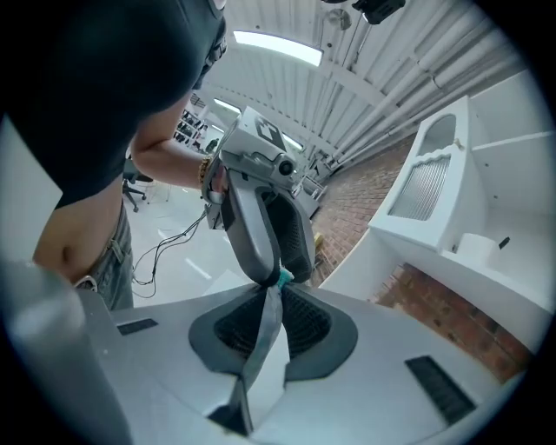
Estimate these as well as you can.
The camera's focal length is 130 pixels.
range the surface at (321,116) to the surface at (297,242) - 119.1 inches
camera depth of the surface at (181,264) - 44.7 inches
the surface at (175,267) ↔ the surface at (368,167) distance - 104.8 inches
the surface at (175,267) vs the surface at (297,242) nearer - The surface at (297,242)
